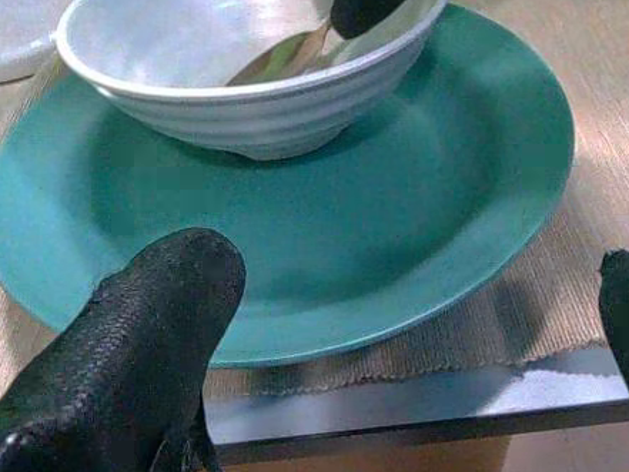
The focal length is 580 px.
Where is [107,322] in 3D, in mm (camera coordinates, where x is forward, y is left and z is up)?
(70, 24, -10)

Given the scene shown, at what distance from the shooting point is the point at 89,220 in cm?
22.6

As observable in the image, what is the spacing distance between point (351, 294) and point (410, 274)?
0.067 feet

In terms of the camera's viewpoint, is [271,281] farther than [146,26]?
No

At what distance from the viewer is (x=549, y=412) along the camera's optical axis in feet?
0.56

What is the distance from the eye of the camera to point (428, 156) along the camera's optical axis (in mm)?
231

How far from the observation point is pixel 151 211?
0.770 feet

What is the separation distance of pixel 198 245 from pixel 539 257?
14.6 centimetres

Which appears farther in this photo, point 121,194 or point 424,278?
point 121,194

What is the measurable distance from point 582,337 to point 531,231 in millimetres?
40

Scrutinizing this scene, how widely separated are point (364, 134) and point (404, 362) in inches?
4.10

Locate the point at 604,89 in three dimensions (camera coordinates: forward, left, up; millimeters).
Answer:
(258, -135, 69)

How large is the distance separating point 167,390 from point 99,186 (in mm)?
182

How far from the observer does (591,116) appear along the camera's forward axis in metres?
0.25

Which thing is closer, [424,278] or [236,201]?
[424,278]

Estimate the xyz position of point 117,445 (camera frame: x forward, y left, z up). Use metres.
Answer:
(0.064, 0.021, -0.022)

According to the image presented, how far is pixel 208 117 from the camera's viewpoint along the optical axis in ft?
0.60

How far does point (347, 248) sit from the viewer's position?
0.21m

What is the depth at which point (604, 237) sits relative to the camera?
20.2cm

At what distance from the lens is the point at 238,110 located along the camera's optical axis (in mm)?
179

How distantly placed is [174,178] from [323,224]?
6.8 centimetres
